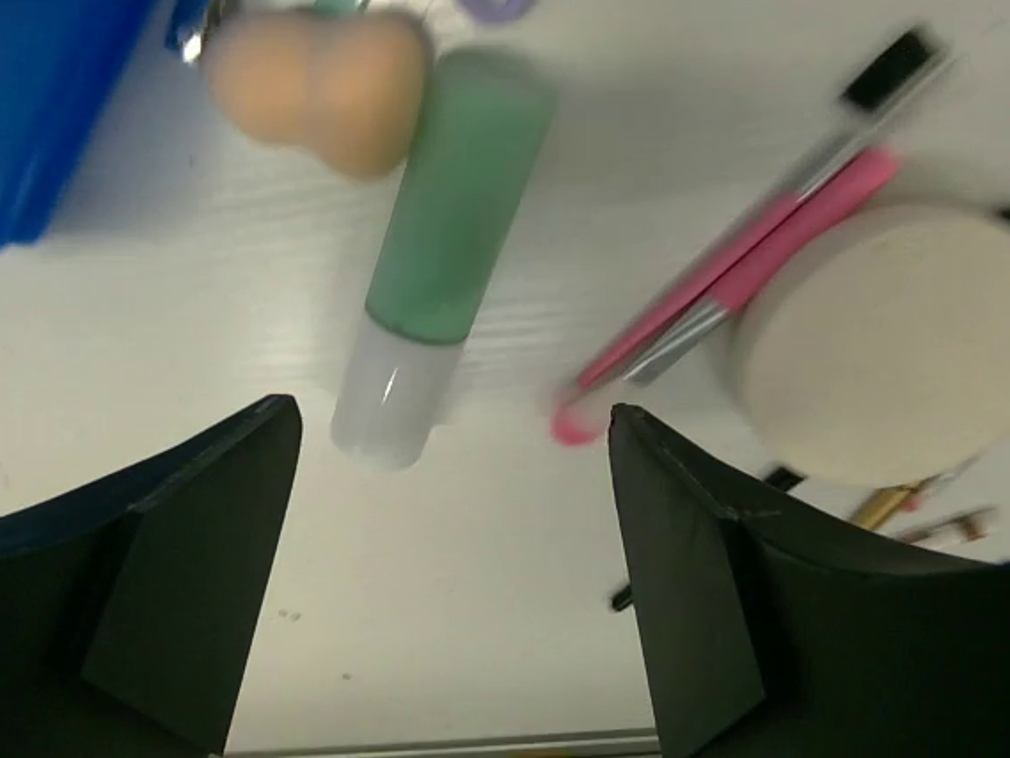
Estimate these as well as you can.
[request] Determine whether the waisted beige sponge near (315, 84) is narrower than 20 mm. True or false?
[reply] false
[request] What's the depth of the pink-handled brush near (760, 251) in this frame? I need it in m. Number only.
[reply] 0.198
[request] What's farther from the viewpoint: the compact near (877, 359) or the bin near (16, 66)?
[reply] compact
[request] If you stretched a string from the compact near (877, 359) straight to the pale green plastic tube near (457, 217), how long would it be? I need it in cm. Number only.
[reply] 12.5
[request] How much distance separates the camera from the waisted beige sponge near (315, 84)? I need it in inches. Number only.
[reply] 6.3
